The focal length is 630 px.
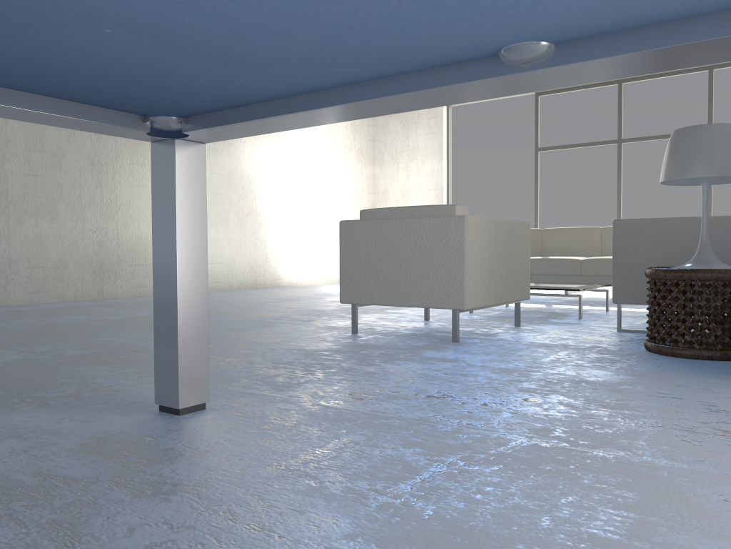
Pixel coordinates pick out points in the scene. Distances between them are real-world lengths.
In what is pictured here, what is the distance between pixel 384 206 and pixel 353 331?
621 cm

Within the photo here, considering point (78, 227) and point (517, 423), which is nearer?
point (517, 423)

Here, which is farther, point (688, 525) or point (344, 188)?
point (344, 188)

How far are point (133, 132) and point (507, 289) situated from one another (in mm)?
2229

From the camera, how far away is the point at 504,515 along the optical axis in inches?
40.1

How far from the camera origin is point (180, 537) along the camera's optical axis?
0.94 m

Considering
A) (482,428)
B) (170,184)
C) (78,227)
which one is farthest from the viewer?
(78,227)

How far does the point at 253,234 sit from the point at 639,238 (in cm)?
510

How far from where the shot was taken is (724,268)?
8.27 ft

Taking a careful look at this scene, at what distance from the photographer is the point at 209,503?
1.07 meters

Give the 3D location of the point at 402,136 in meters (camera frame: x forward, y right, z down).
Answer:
(9.18, 0.53, -2.00)

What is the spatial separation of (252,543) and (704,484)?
0.81 metres

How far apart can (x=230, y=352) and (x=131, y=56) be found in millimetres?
1808

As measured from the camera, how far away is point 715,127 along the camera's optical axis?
2.49 meters

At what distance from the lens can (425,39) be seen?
99 centimetres

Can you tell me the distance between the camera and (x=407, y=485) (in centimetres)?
115

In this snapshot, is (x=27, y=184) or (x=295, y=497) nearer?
(x=295, y=497)

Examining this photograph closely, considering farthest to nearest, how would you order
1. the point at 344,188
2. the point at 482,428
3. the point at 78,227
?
the point at 344,188
the point at 78,227
the point at 482,428

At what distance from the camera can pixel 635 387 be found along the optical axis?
197 cm

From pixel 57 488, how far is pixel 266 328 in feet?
7.95

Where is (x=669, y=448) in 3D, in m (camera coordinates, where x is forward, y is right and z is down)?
(1.36, 0.65, 0.37)

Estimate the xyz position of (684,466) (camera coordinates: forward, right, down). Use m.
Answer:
(1.24, 0.63, 0.38)

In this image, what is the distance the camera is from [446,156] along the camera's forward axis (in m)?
8.87
